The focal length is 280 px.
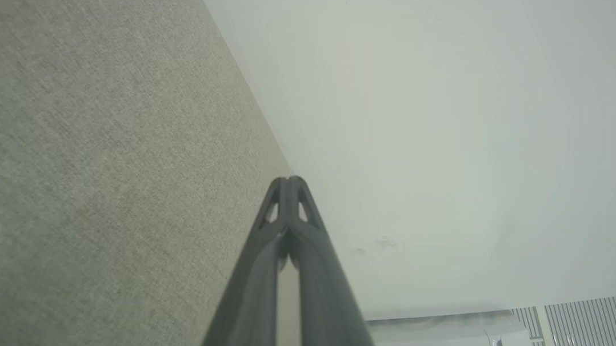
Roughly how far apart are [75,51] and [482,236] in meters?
1.002

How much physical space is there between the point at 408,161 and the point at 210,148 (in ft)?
1.891

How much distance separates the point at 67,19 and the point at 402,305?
1272mm

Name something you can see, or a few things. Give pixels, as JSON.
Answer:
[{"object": "ribbed panel", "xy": [603, 334]}]

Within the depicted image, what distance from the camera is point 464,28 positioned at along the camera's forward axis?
0.522 metres

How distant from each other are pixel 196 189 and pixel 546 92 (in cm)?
71.3

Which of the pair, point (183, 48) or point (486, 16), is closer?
point (183, 48)

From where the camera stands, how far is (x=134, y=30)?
19.8 centimetres

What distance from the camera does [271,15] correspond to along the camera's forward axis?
53.2cm

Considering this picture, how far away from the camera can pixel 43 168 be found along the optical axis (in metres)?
0.128

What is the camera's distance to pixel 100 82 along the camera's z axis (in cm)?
16.4

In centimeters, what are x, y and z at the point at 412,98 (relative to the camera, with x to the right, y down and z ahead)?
(23.0, -16.5, 61.5)

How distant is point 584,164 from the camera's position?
2.164ft

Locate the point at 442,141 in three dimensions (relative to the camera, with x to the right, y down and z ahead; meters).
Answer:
(0.323, -0.076, 0.674)

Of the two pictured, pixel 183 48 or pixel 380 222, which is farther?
pixel 380 222

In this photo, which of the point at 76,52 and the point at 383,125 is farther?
the point at 383,125

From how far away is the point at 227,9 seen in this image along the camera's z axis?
532 mm

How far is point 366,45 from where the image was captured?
21.87 inches
